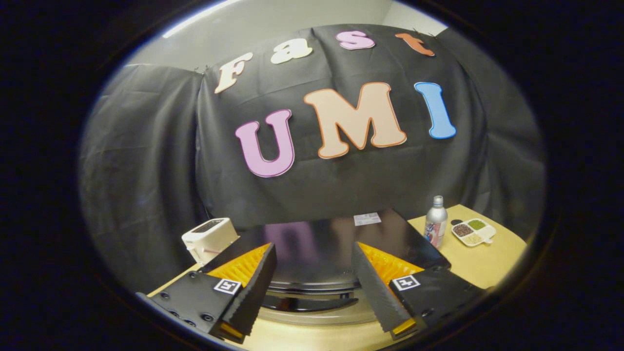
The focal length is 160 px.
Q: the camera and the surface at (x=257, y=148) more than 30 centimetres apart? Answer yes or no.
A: yes
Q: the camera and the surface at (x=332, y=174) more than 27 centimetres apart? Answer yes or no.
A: yes
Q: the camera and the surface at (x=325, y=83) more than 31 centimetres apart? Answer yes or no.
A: yes
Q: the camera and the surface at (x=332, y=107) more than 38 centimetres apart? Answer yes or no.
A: yes
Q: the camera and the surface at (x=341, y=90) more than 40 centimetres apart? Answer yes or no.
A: yes
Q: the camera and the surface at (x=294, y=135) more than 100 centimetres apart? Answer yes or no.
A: no
